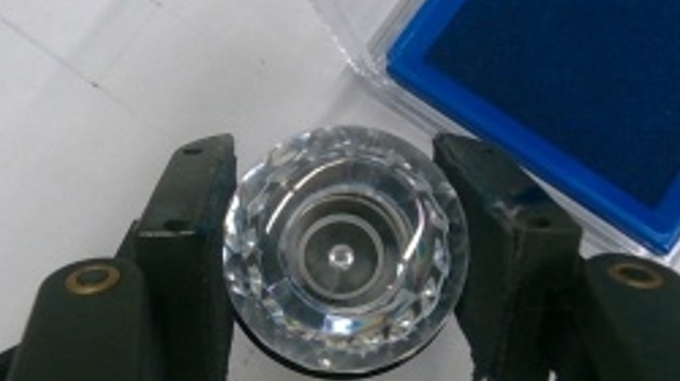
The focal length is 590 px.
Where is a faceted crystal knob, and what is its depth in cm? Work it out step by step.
Position in the image: (346, 240)
Endpoints: (345, 129), (345, 374)
Size in the image = 374 - 129 = 245 px
Physical size ~ 3.8 cm
Depth = focal length * physical size / size in the image = 590 * 3.8 / 245 = 9.2 cm
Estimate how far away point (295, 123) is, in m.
0.164
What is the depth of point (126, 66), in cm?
17.0
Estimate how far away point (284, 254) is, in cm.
9.2
